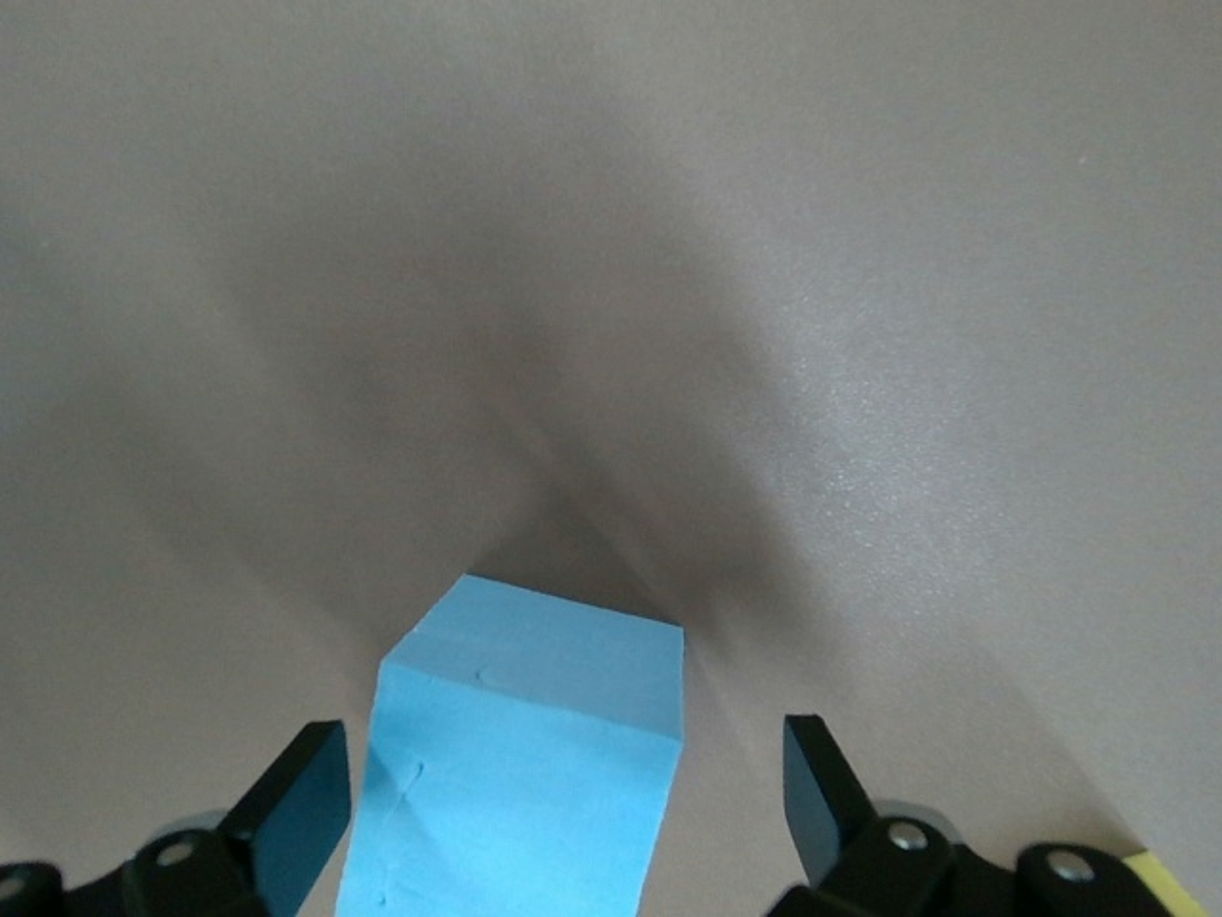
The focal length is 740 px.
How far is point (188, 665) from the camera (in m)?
0.200
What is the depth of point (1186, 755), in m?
0.179
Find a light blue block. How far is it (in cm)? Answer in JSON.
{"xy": [527, 721], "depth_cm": 13.0}
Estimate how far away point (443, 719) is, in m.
0.131
